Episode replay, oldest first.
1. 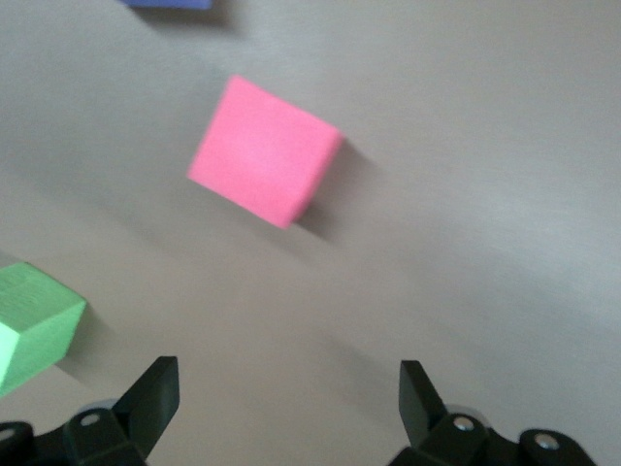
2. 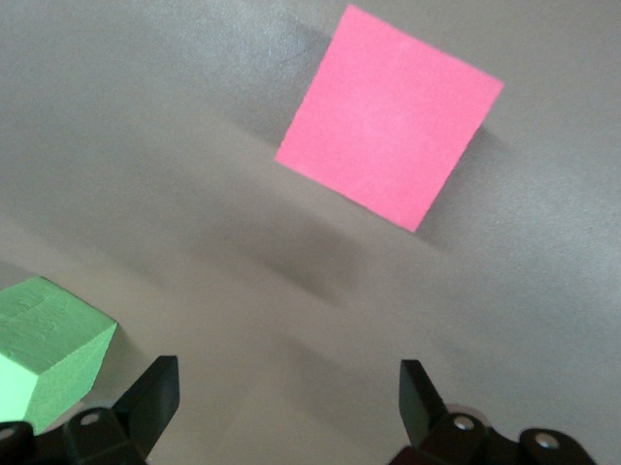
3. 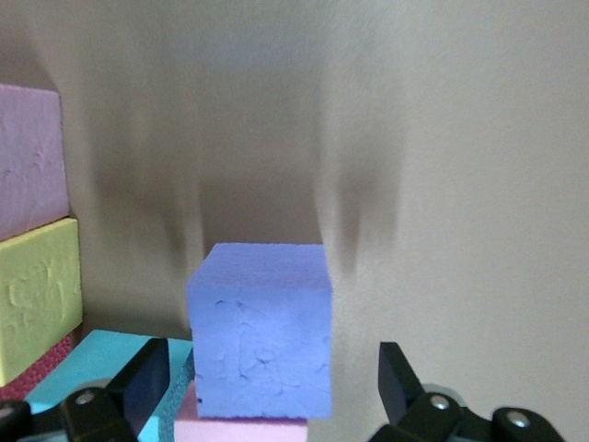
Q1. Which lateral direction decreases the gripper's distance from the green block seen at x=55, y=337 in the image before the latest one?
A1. left

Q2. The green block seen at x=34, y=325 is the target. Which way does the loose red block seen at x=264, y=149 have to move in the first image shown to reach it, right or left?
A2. left

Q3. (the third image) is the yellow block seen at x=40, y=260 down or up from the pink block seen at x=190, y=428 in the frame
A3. up

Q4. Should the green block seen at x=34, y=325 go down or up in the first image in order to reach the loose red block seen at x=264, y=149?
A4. up

